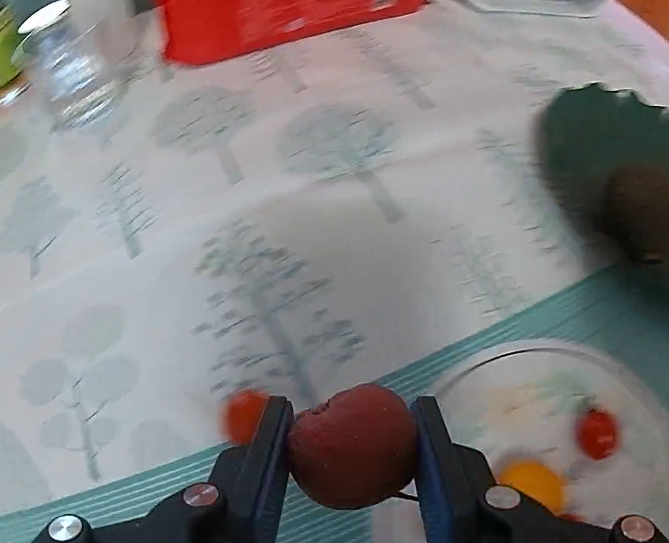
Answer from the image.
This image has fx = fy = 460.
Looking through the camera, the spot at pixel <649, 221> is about 248 millimetres away.
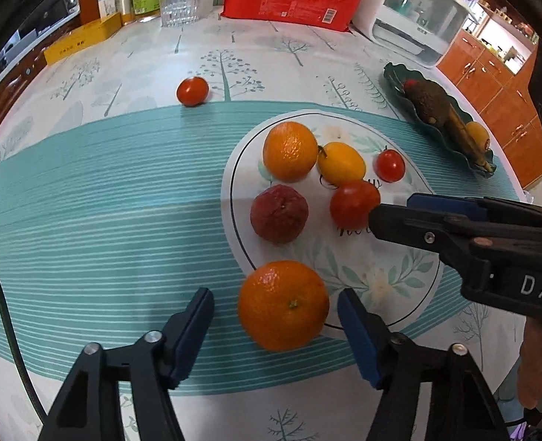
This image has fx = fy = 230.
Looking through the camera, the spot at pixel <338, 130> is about 201 millimetres away.
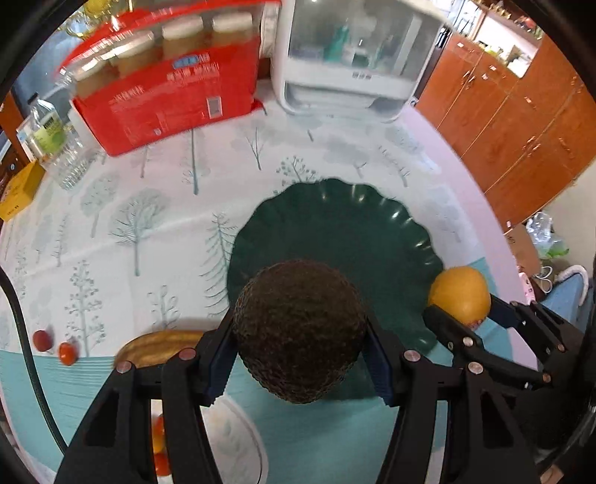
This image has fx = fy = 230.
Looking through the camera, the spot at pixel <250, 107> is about 335 millimetres away.
